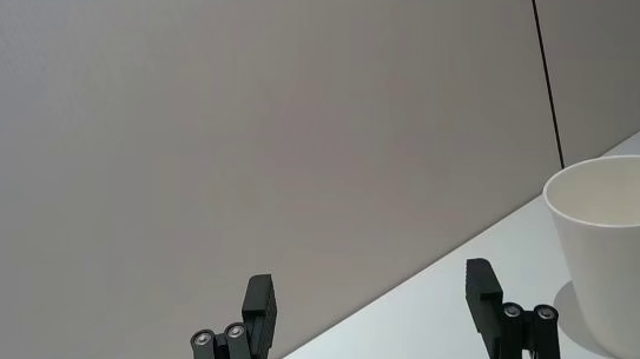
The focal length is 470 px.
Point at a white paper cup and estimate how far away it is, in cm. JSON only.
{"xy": [627, 254], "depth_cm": 25.1}
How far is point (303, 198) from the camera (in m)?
0.38
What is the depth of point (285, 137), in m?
0.37
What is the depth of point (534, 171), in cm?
50.5
